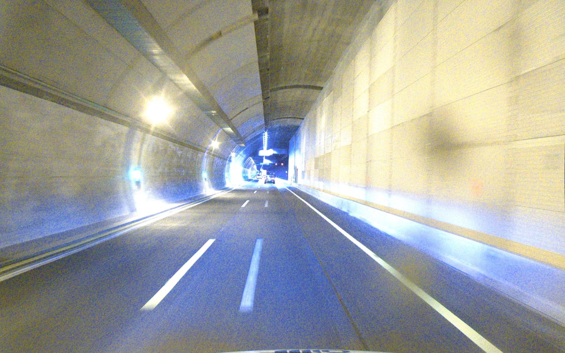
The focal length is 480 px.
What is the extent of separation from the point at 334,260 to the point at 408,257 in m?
1.45

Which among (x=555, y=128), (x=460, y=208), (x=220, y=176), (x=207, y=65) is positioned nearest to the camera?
(x=555, y=128)

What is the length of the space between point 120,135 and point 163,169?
280 inches

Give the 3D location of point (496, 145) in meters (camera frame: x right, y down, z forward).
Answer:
(3.75, -0.49, 8.52)

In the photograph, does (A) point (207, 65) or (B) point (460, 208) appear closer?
(B) point (460, 208)

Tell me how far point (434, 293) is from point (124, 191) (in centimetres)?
1320

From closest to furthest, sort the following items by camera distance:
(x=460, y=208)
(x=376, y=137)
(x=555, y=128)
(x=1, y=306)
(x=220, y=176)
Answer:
(x=1, y=306)
(x=555, y=128)
(x=460, y=208)
(x=376, y=137)
(x=220, y=176)

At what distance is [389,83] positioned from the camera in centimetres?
1664

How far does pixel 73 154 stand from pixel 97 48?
2936 mm

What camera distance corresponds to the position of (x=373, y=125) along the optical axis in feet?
62.6

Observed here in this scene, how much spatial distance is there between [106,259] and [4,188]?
9.44ft

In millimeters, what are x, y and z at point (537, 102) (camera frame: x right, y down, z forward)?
(3812, -1037, 7245)

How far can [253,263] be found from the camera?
27.3ft

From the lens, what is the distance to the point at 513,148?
313 inches

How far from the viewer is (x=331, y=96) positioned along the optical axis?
3338 cm

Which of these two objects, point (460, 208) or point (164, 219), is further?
point (164, 219)

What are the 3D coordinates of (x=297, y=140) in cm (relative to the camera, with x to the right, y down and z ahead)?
(152, -481, 7199)

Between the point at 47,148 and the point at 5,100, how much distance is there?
2237mm

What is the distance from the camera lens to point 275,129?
70131 mm

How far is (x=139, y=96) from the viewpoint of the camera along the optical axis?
54.6 ft

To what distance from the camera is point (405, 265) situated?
827cm

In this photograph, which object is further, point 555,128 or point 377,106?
point 377,106

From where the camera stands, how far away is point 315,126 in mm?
44257
